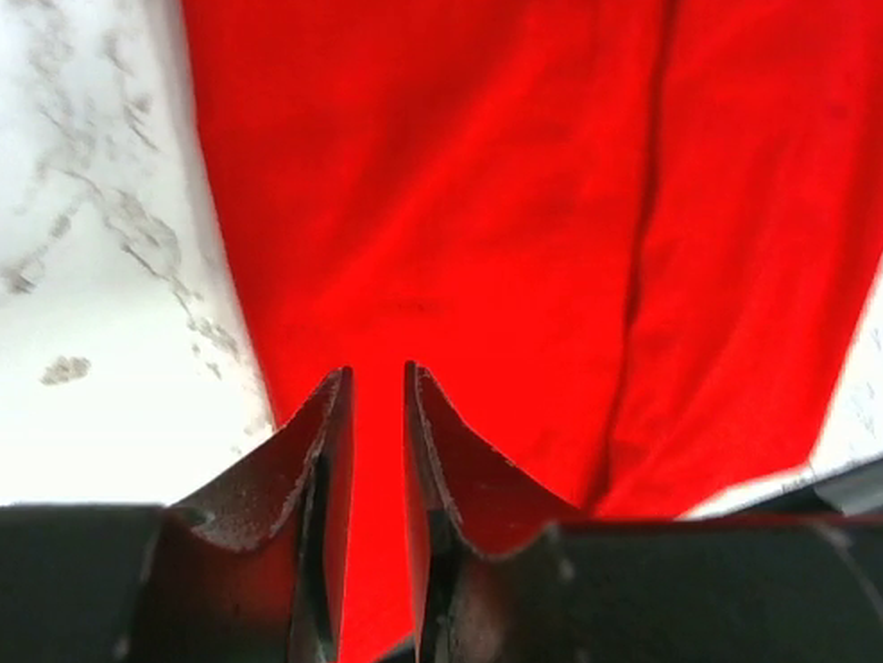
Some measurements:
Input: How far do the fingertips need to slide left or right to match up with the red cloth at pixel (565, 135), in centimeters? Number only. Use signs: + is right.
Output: +5.1
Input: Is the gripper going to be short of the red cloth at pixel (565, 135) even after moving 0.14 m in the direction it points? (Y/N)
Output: N
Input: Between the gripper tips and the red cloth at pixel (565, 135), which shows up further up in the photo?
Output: the red cloth at pixel (565, 135)
